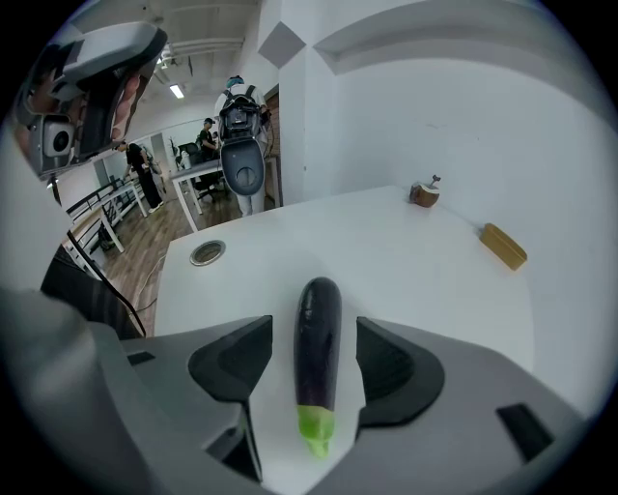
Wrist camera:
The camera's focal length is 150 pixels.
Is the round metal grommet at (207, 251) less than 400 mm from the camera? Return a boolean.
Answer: true
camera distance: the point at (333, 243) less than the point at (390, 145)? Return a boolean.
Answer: true
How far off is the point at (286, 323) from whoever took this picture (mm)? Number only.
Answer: 155
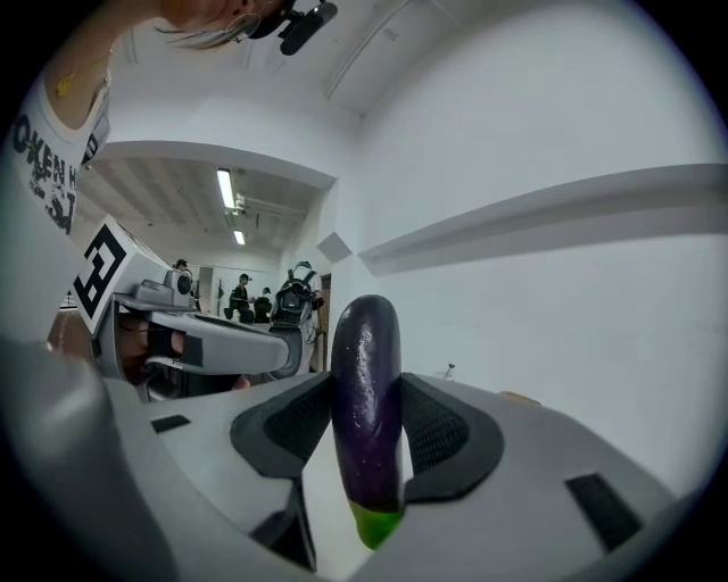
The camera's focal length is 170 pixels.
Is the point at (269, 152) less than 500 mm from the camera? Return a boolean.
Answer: false
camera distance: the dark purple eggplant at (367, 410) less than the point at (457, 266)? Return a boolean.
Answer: true
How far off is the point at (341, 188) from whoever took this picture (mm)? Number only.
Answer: 1291
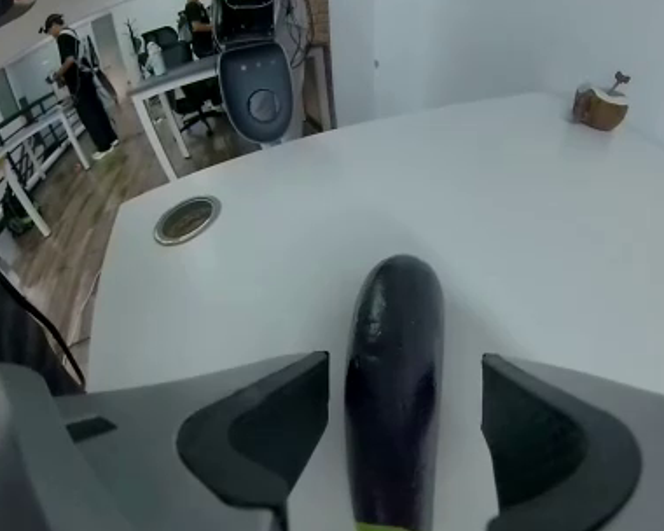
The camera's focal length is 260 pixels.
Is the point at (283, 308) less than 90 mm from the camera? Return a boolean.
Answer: false
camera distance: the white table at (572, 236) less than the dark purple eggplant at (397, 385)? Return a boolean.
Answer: false
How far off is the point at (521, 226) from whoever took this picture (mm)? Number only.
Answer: 182
